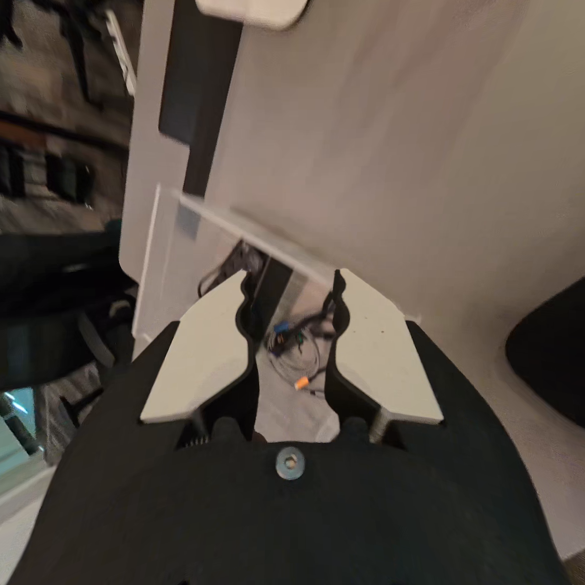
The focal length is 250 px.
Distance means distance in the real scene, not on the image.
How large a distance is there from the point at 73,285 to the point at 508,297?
1392 millimetres

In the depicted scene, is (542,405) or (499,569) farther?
(542,405)

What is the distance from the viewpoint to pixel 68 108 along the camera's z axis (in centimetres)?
165.5

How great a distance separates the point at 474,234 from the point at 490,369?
136 mm

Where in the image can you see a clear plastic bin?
(158,253)

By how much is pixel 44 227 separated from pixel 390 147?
9.822 feet

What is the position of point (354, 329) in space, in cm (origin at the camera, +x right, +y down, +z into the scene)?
(2.2, 1.3, 8.7)

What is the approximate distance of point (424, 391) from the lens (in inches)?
2.62

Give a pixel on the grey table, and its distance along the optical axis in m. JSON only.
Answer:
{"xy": [395, 142], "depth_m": 0.243}

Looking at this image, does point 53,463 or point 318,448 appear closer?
point 318,448

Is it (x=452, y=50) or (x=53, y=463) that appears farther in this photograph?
(x=53, y=463)

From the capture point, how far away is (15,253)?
82.4 cm

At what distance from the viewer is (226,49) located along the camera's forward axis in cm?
30.3

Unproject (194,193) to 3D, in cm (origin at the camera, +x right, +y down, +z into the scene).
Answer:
(-14.9, -15.1, 37.2)

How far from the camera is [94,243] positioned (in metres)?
1.022

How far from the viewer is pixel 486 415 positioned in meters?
0.061

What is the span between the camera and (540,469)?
0.244 m

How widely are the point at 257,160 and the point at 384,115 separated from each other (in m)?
0.154

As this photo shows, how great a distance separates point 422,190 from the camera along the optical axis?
9.50 inches
